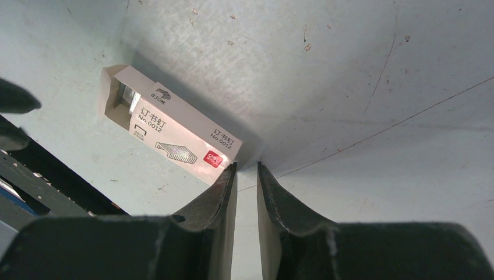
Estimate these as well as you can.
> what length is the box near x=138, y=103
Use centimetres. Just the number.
7.2
